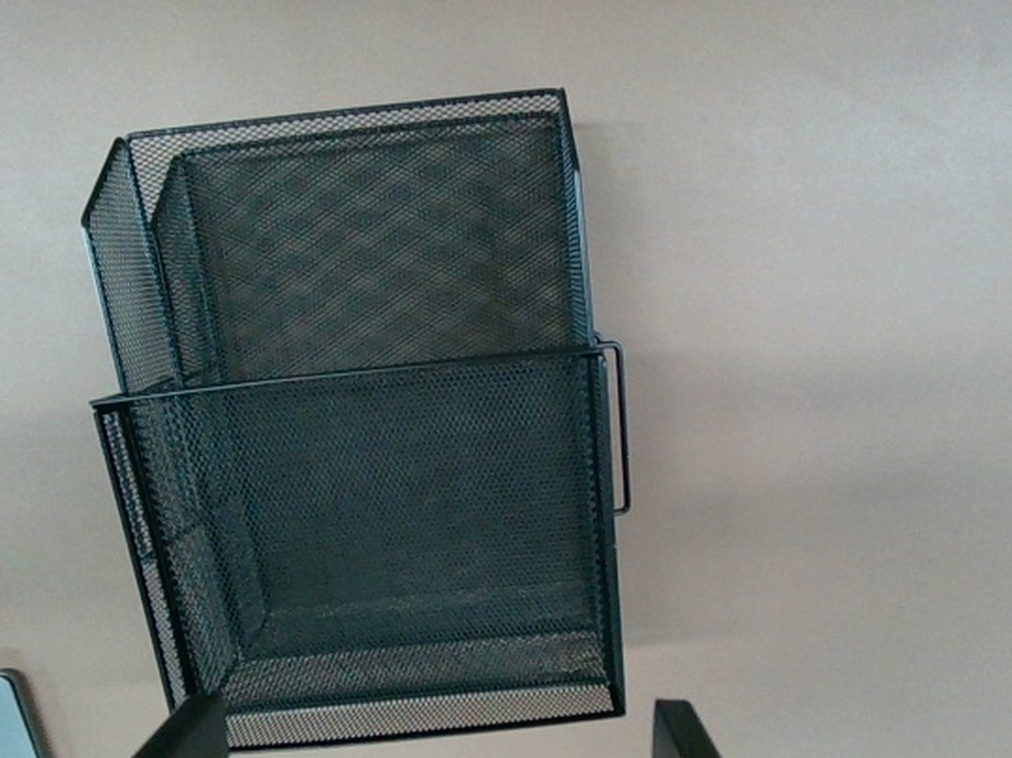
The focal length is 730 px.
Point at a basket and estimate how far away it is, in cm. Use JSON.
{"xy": [353, 432], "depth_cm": 50.4}
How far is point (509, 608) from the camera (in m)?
0.530
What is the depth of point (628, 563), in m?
0.533
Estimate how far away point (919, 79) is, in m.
0.451
